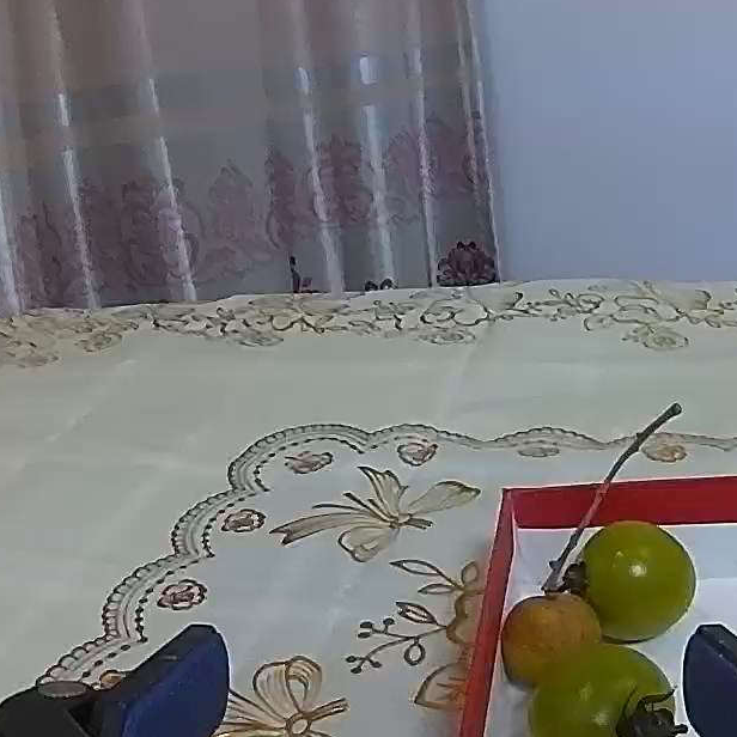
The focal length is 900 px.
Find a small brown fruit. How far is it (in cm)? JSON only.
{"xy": [548, 631], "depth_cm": 22.9}
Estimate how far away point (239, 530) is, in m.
0.342
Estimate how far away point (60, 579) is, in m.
0.314
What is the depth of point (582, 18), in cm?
115.6
